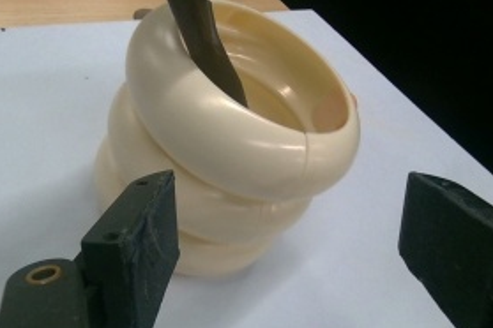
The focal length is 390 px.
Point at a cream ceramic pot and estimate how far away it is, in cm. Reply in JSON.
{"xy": [255, 157], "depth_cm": 12.8}
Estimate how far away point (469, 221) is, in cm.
8.0
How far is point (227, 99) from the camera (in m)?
0.126
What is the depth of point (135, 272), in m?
0.072
